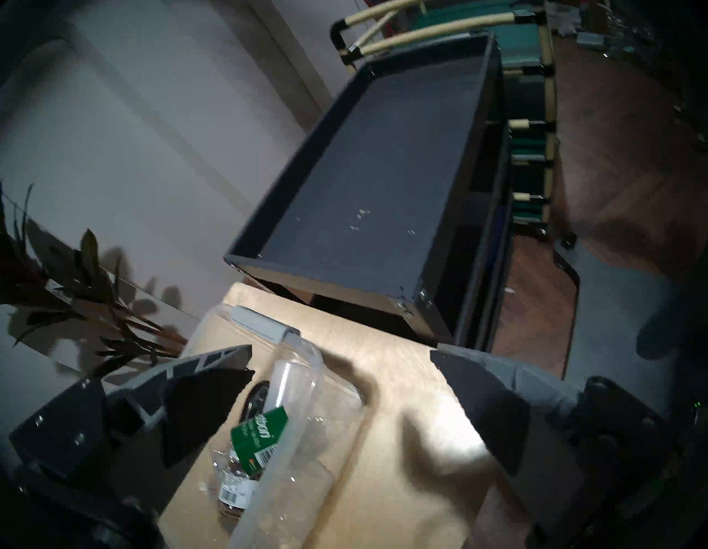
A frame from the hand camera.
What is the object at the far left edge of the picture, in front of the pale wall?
It is a plant with long, dark leaves.
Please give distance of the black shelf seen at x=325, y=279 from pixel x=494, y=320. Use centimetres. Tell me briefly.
Estimated: 85.7 cm.
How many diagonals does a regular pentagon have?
A regular pentagon has five diagonals.
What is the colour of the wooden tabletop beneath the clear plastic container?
The tabletop is a light tan colour.
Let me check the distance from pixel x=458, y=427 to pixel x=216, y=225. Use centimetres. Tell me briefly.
191.8 cm or so.
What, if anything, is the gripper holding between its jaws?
Nothing.
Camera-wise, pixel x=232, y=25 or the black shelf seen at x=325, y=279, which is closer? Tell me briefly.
The black shelf seen at x=325, y=279.
